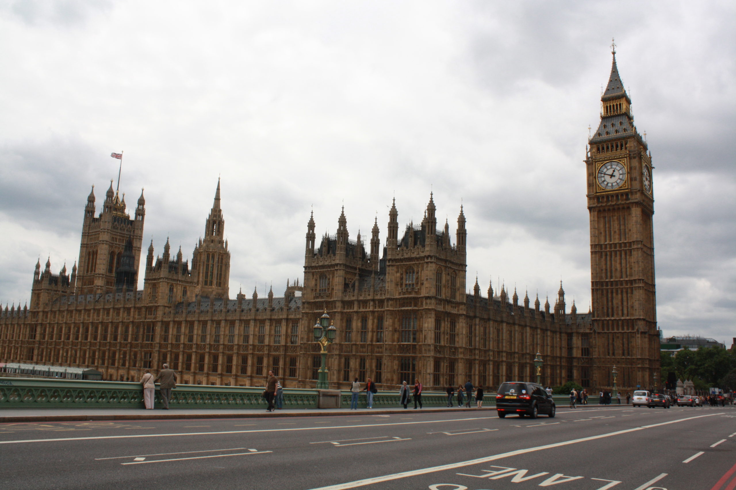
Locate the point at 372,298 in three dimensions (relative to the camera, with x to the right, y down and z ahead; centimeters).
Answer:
(46, 528, 5809)

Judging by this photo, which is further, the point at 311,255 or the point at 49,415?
the point at 311,255

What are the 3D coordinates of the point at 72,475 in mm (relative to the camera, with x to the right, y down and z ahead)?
(-4812, 3757, 9680)

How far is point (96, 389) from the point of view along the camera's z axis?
21.8 metres

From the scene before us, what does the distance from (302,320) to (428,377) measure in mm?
16137

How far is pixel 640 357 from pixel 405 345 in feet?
126

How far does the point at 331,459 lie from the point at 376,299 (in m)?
45.4

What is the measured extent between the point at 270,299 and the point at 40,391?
178ft

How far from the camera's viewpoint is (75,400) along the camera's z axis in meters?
21.0

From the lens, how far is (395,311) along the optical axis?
56.3 metres

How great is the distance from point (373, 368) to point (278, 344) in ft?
59.9

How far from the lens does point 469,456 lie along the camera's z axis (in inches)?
559

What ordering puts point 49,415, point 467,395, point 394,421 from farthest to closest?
1. point 467,395
2. point 394,421
3. point 49,415

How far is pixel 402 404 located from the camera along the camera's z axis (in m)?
35.1

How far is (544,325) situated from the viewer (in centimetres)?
7875

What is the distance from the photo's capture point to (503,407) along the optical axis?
1158 inches

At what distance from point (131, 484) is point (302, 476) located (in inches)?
113

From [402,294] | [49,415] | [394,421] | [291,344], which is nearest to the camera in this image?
[49,415]

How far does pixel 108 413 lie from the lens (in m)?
20.2

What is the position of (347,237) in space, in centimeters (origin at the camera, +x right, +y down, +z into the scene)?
(-214, -79, 6272)

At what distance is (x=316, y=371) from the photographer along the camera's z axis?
62125mm

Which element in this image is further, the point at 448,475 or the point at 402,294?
the point at 402,294

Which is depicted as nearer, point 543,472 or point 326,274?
point 543,472
